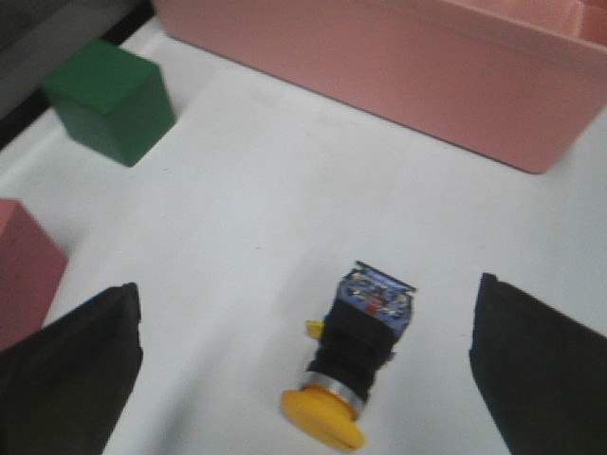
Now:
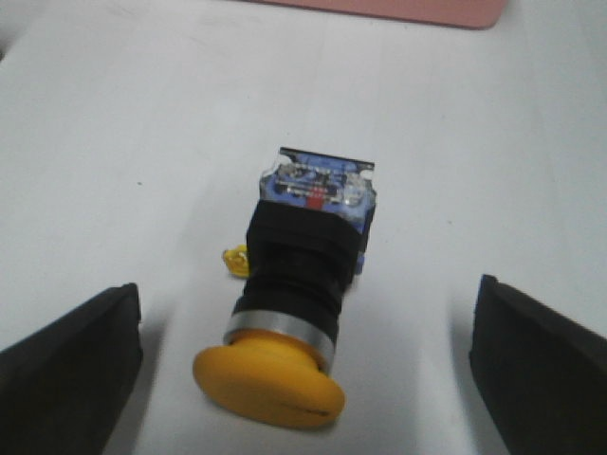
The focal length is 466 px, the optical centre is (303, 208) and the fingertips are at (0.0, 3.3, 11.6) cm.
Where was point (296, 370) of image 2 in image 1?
[338, 418]
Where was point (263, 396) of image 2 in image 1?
[316, 424]
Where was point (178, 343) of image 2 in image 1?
[267, 372]
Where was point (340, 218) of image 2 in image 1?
[385, 325]
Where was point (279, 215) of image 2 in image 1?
[346, 313]
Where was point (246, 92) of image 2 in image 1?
[340, 190]
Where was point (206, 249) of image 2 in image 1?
[293, 309]
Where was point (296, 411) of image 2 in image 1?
[334, 439]
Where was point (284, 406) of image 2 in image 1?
[326, 432]
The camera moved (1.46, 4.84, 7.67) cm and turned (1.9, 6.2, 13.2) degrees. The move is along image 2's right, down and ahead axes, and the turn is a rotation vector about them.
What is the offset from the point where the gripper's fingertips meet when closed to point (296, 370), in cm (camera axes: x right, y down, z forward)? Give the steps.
Same point in image 1: (338, 418)
Lens distortion: small
Without the rotation = (338, 418) rotated by (-1.9, -6.2, -13.2) degrees = (337, 427)
Disparity in y = 427 - 370 = 57 px
Pixels from centre = 427 - 208 = 219 px
Depth = (focal length * move down - pixels from centre * move ahead) / disparity = (466 * 4.84 - 219 * 7.67) / 57 = (2255.44 - 1679.73) / 57 = 575.71 / 57 = 10.1 cm
Right of the camera = (x - centre x) * depth / focal length = (296 - 303) * 10.1 / 466 = -0.2 cm
Down from the camera = (y - centre y) * depth / focal length = (370 - 208) * 10.1 / 466 = 3.5 cm
From the fingertips = (right, down, depth) - fingertips = (-0.2, 3.5, 10.1) - (0.0, 3.3, 11.6) = (-0.2, 0.2, -1.5) cm
Would the fingertips close on that exact spot? yes
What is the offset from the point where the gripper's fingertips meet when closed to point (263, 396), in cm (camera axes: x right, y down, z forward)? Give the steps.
Same point in image 1: (316, 424)
Lens distortion: small
Without the rotation = (316, 424) rotated by (-1.9, -6.2, -13.2) degrees = (317, 439)
Disparity in x = 317 - 263 = 54 px
Pixels from centre = 317 - 303 = 14 px
Depth = (focal length * move right - pixels from centre * move ahead) / disparity = (466 * 1.46 - 14 * 7.67) / 54 = (680.36 - 107.38) / 54 = 572.98 / 54 = 10.6 cm
Right of the camera = (x - centre x) * depth / focal length = (263 - 303) * 10.6 / 466 = -0.9 cm
Down from the camera = (y - centre y) * depth / focal length = (396 - 208) * 10.6 / 466 = 4.3 cm
From the fingertips = (right, down, depth) - fingertips = (-0.9, 4.3, 10.6) - (0.0, 3.3, 11.6) = (-0.9, 1.0, -1.0) cm
Would the fingertips close on that exact spot? yes
